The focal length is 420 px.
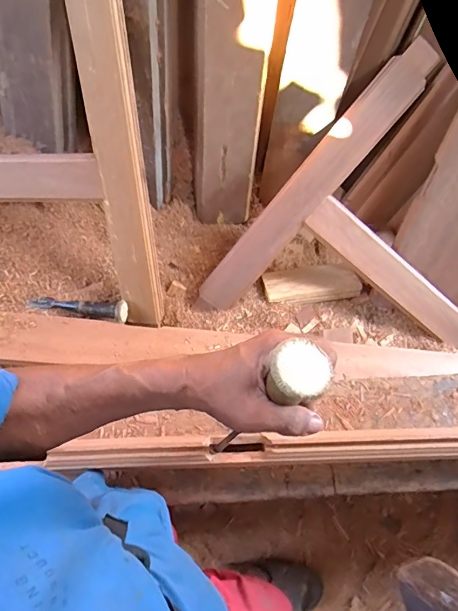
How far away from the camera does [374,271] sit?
37.60 inches

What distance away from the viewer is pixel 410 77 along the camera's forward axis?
0.802 meters

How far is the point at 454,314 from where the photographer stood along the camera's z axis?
0.954 metres

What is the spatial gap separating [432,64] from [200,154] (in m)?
0.483

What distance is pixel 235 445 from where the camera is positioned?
571mm

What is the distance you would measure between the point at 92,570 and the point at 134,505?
0.178 m

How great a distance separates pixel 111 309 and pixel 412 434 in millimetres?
617

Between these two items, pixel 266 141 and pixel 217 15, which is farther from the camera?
pixel 266 141

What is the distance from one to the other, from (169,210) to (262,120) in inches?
11.21

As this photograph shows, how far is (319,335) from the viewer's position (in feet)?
3.143

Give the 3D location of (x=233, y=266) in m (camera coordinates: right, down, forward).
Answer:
(0.010, -0.089, 0.946)

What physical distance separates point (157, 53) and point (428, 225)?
63.6cm

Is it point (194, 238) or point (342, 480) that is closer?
point (342, 480)

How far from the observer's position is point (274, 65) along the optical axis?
0.793 metres

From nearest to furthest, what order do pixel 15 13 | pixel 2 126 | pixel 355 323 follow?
pixel 15 13, pixel 2 126, pixel 355 323

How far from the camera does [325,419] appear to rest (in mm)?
669

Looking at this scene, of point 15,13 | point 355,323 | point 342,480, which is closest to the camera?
point 342,480

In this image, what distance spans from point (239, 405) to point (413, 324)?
83.4 centimetres

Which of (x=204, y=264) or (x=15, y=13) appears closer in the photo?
(x=15, y=13)

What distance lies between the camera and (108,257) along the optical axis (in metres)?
0.936

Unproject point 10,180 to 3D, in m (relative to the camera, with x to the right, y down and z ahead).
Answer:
(-0.411, -0.235, 0.787)

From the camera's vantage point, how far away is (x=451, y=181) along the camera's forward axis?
84.1 centimetres

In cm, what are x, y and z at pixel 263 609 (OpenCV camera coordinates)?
(5.3, 46.6, 64.2)
